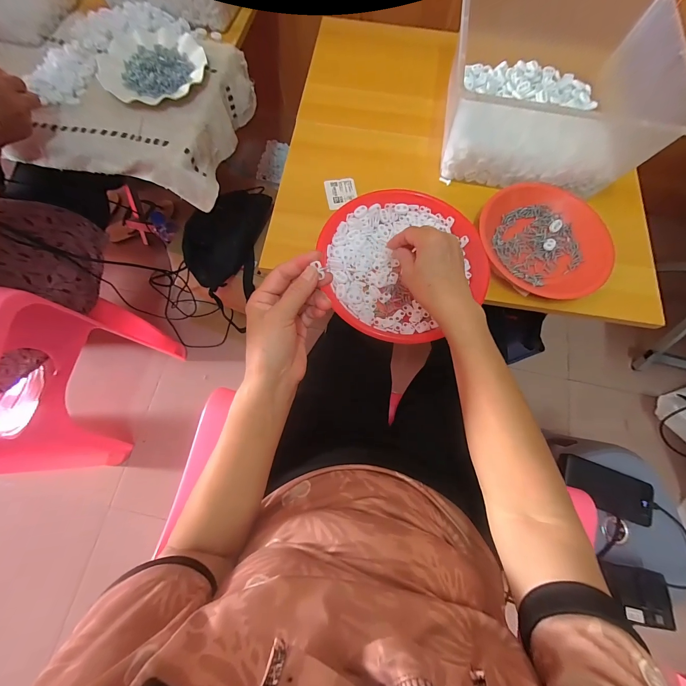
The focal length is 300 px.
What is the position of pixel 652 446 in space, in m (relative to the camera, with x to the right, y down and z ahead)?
(0.866, 0.291, 0.852)

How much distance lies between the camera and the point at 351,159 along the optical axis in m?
0.529

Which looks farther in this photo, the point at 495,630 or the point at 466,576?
the point at 466,576

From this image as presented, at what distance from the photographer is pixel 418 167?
520 mm

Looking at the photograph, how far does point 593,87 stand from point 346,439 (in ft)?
2.444

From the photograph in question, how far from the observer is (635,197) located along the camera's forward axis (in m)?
0.481

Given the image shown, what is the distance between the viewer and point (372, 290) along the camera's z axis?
432mm

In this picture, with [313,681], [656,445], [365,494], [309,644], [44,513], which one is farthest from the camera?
[44,513]

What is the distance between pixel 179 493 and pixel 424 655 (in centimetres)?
31.2

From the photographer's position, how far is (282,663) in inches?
6.74

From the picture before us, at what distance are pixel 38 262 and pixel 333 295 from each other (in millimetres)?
509

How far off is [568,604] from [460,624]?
82 mm

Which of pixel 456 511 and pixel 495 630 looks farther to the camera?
pixel 456 511

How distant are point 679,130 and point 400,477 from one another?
53.1 centimetres

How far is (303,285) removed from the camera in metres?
0.285

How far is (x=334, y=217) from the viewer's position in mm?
449

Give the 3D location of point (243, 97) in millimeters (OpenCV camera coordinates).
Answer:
(-196, -484, 599)

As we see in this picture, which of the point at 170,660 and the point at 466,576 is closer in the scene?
the point at 170,660

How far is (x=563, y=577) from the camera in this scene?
239 mm

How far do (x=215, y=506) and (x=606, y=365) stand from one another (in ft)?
3.707

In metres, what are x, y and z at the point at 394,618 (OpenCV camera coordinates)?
(0.037, 0.199, 0.220)

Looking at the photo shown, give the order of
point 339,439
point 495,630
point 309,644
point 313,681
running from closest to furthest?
point 313,681 < point 309,644 < point 495,630 < point 339,439

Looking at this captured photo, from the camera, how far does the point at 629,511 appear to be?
0.514 meters
